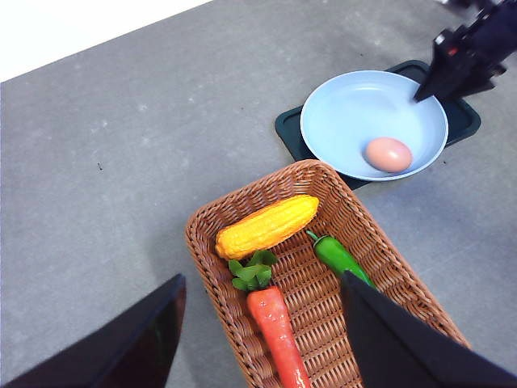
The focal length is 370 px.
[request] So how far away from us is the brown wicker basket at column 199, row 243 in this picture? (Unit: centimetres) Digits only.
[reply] 42.5
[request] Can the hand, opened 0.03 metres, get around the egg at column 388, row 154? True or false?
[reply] false
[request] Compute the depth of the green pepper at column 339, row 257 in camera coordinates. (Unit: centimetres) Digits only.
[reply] 41.9
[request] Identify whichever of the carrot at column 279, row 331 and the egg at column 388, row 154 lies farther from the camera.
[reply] egg
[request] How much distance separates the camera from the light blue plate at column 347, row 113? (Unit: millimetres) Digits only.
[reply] 577
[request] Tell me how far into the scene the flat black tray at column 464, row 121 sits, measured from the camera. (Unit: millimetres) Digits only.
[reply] 554
